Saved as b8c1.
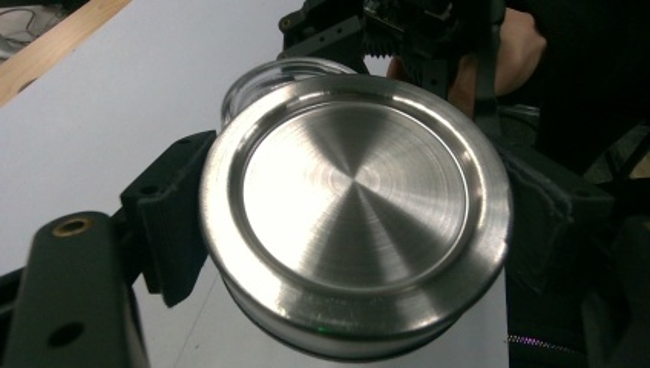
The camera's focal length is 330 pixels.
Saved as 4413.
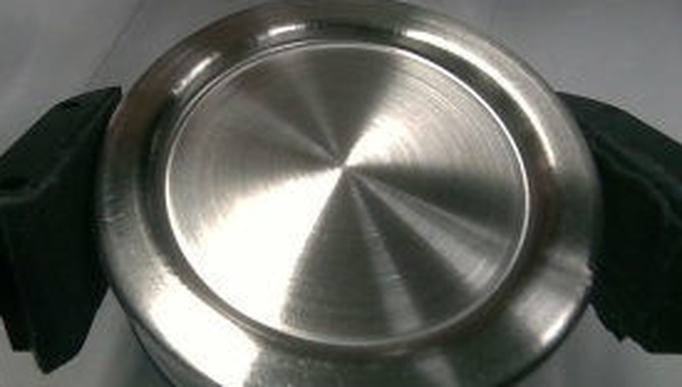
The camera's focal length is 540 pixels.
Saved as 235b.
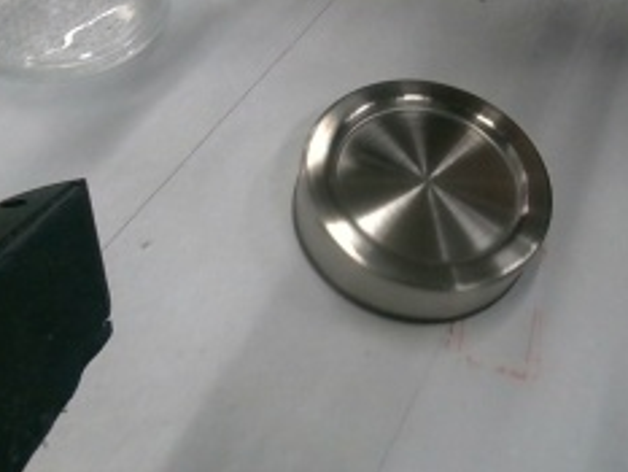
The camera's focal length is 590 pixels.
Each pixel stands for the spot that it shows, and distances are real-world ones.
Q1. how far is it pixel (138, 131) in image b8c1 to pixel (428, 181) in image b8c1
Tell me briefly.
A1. ~12.7 inches

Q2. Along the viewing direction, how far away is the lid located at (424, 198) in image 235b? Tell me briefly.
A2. The depth is 6.2 inches.

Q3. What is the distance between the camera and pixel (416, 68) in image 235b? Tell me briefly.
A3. Roughly 8.1 inches.

